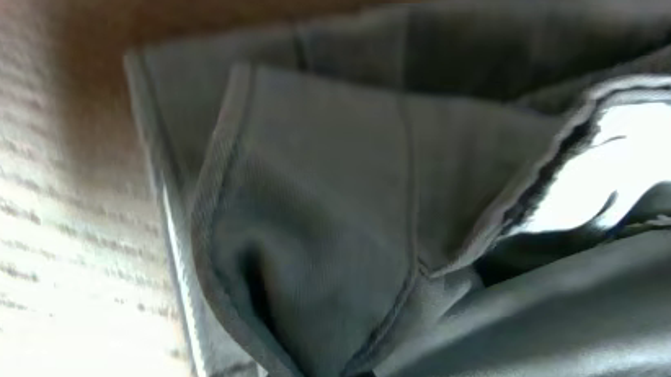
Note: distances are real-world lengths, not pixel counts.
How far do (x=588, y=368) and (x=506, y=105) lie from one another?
0.091 metres

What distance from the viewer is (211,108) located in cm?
12.2

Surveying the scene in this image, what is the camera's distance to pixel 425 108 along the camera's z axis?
141 millimetres

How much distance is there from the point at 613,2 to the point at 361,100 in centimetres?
9.1

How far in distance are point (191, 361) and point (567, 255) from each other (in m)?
0.119

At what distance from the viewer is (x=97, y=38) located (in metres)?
0.115

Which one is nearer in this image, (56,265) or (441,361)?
(56,265)

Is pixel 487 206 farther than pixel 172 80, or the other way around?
pixel 487 206

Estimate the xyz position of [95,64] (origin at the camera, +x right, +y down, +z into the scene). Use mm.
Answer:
(-54, -28, 117)

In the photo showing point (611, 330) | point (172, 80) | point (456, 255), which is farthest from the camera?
point (611, 330)

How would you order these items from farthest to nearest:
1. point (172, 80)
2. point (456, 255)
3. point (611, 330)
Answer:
1. point (611, 330)
2. point (456, 255)
3. point (172, 80)

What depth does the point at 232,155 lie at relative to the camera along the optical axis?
12.2cm

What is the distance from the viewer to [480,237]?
145mm

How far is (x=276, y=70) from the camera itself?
126 mm

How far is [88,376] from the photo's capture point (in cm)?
13.6

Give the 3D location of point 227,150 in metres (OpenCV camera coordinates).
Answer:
(-0.025, -0.009, 0.122)

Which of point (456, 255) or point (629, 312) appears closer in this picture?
point (456, 255)

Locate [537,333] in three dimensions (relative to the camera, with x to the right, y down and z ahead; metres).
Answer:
(0.063, 0.045, 0.166)

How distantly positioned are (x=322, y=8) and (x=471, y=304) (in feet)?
0.305

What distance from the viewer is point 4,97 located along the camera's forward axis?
0.112 m

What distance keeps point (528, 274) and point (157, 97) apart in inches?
4.68

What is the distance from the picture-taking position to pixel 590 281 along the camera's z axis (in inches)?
6.80

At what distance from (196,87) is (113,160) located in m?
0.027
